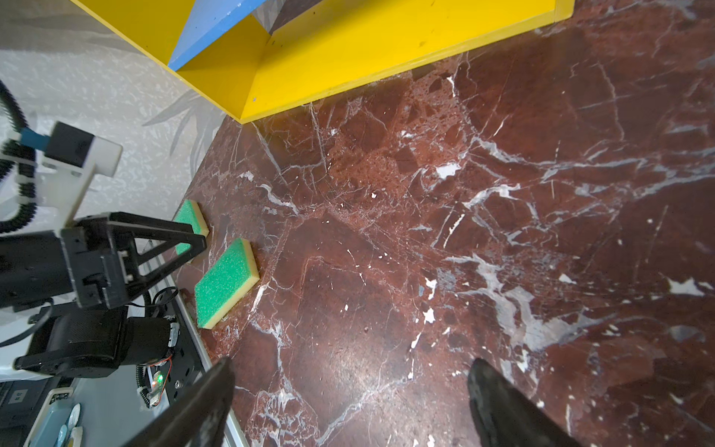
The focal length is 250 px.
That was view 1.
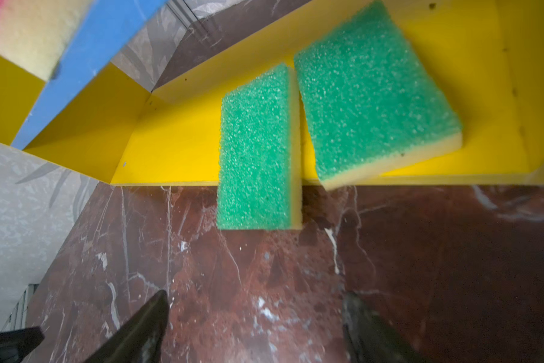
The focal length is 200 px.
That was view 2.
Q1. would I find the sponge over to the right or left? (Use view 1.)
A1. left

